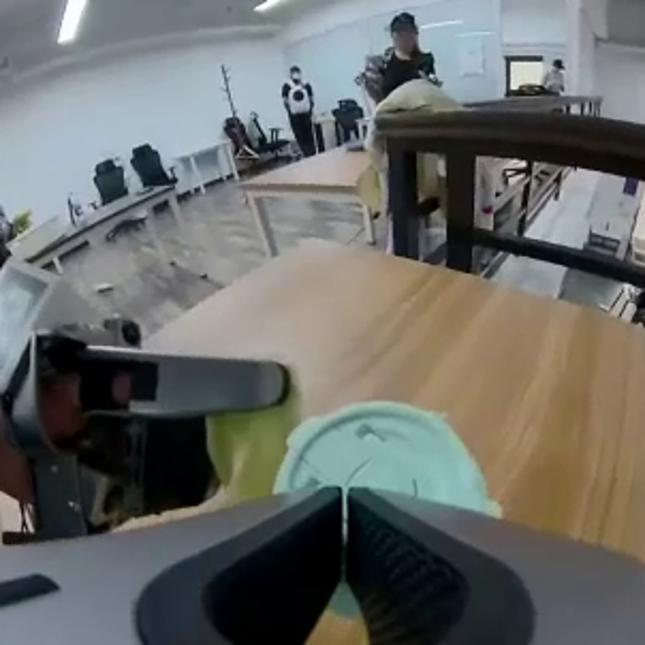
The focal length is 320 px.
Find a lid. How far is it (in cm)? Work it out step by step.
Position in the image: (383, 449)
Edge pixels: (289, 443), (478, 462)
Apparent size = sqrt((478 - 289)^2 + (462 - 443)^2) = 190 px
Physical size ≈ 8.6 cm
Depth = focal length * physical size / apparent size = 320 * 8.6 / 190 = 14.5 cm
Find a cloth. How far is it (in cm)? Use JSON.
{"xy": [246, 445], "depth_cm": 14.8}
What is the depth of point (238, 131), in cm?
483.3
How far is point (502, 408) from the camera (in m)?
0.334
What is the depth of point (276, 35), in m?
4.711
